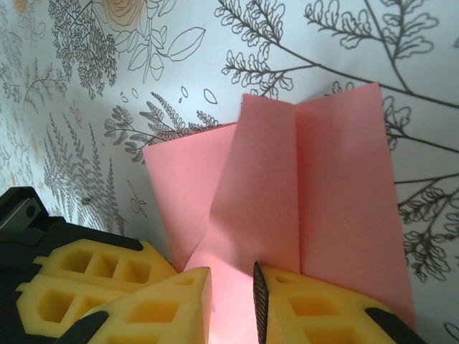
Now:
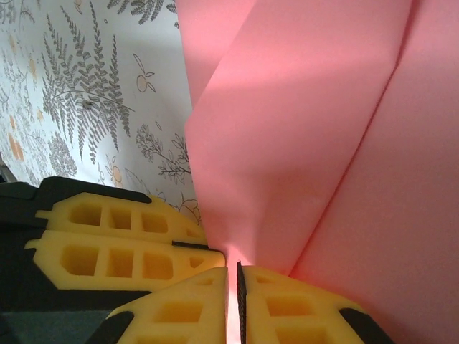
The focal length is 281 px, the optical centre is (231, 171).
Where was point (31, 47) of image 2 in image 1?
[34, 129]
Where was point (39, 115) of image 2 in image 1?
[40, 185]
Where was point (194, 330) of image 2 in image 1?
on the gripper
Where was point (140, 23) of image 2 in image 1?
[132, 161]
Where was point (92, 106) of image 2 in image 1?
[91, 202]
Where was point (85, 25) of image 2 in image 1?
[85, 138]
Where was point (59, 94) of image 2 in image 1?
[59, 177]
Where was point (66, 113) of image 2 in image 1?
[66, 196]
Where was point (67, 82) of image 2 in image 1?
[67, 172]
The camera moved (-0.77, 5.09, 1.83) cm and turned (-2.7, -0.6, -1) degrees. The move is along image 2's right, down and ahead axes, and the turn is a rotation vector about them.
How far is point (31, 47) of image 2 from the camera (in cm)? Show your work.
Same point in image 1: (34, 129)
Lens distortion: small
Without the rotation = (34, 129) rotated by (2.7, 0.6, 1) degrees = (38, 112)
Disparity in y = 112 - 47 = 65 px
Pixels from centre = 112 - 171 = -59 px
Depth = (focal length · move down - pixels from centre · move ahead) / disparity = (281 · 5.09 - (-59) · 1.83) / 65 = (1430.29 - (-107.97)) / 65 = 1538.26 / 65 = 23.7 cm
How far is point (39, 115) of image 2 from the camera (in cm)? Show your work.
Same point in image 1: (40, 185)
Lens distortion: small
Without the rotation = (40, 185) rotated by (2.7, 0.6, 1) degrees = (44, 168)
Disparity in y = 168 - 115 = 53 px
Pixels from centre = 168 - 171 = -3 px
Depth = (focal length · move down - pixels from centre · move ahead) / disparity = (281 · 5.09 - (-3) · 1.83) / 53 = (1430.29 - (-5.49)) / 53 = 1435.78 / 53 = 27.1 cm
